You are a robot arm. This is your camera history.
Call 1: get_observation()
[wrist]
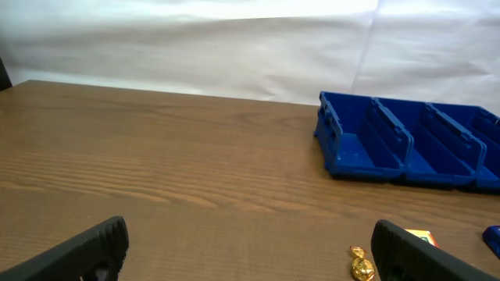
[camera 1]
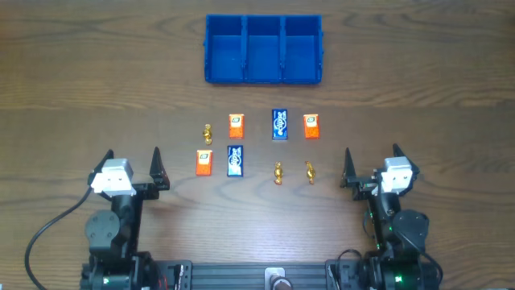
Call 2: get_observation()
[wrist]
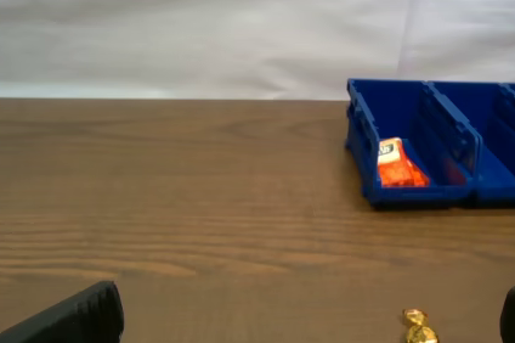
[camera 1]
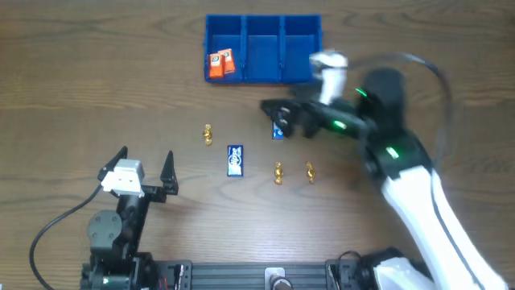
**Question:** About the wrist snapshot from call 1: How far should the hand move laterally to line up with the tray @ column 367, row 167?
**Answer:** I'd say 15.7 centimetres right.

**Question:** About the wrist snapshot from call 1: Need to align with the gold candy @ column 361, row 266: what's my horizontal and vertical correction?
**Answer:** You'd go 11.1 centimetres right and 15.1 centimetres down.

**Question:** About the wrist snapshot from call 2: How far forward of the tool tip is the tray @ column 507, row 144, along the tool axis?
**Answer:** 35.8 centimetres from the fingertips.

